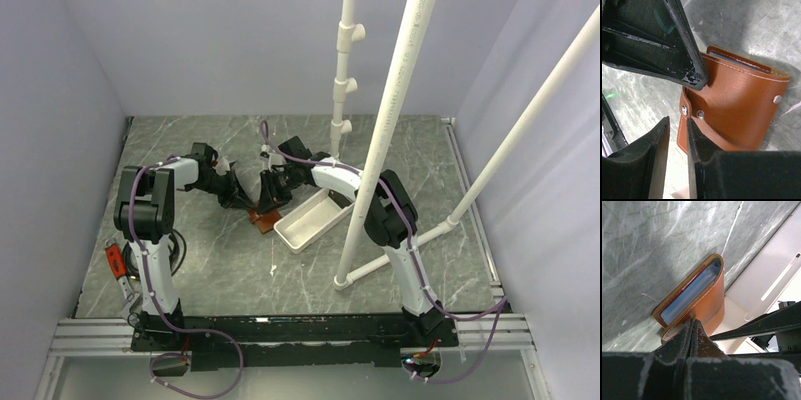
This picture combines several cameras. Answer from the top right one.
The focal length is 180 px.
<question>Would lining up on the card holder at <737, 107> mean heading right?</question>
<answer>Yes</answer>
